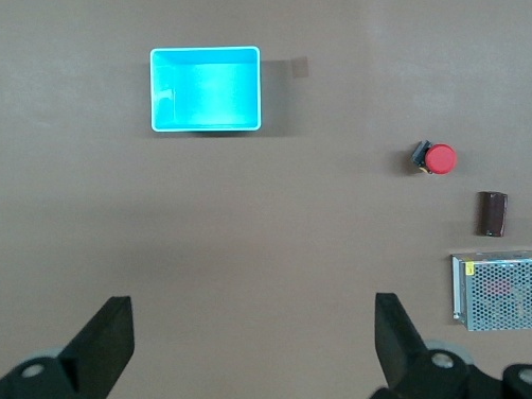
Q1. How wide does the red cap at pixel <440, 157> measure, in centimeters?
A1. 3.9 cm

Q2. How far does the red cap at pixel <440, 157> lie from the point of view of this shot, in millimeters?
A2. Maybe 519 mm.

